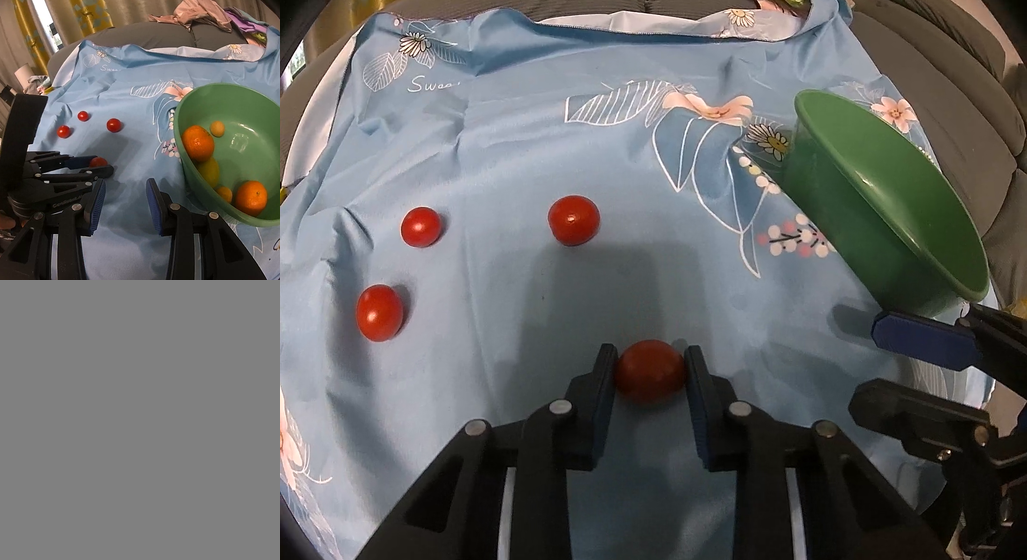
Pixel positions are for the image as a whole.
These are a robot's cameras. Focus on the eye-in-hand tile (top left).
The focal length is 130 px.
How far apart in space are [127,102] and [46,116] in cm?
25.7

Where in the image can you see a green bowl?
(260, 100)

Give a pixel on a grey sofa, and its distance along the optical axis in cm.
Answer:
(149, 36), 42.8 cm

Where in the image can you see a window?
[43, 13]

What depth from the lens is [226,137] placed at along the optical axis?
18.7 cm

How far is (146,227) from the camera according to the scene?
120 mm

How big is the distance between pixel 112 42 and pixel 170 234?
2.028 ft

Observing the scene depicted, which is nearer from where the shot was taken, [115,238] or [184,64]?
[115,238]

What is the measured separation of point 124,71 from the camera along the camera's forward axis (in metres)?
0.468

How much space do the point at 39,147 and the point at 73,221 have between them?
25.4cm

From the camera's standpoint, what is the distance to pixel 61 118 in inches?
11.76

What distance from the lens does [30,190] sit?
0.074m

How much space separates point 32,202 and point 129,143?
0.579ft

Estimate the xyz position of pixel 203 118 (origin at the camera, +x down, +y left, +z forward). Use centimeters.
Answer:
(-3.6, -10.1, 19.3)

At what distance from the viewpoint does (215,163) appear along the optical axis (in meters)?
0.138

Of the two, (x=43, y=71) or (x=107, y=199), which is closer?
(x=107, y=199)

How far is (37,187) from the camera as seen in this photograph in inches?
3.20

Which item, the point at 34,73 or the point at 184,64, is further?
the point at 34,73

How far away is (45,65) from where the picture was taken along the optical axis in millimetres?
827

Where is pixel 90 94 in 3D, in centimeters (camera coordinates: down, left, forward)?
(-12.6, 13.1, 32.6)
